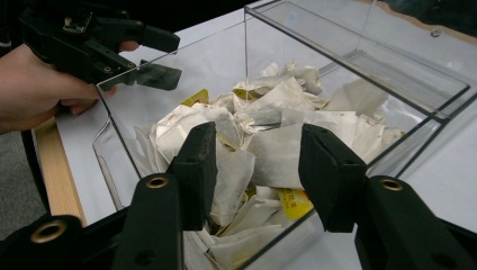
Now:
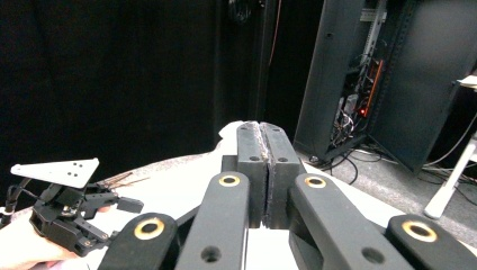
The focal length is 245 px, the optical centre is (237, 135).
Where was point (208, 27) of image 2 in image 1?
out of view
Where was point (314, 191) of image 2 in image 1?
on the gripper
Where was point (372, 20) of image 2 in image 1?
out of view
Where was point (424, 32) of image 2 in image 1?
out of view
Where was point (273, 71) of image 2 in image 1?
out of view
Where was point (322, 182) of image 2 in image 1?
on the gripper
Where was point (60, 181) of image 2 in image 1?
out of view
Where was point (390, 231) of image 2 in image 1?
on the gripper
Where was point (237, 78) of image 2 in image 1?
out of view
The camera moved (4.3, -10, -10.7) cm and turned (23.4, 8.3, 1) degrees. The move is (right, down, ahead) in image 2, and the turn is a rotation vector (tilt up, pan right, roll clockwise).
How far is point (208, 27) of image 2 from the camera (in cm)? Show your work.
In image 1: out of view, so can't triangulate
Depth by eye: about 129.5 cm
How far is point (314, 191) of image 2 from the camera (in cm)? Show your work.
In image 1: it moves with the camera, so can't triangulate
Depth by eye: about 6.9 cm
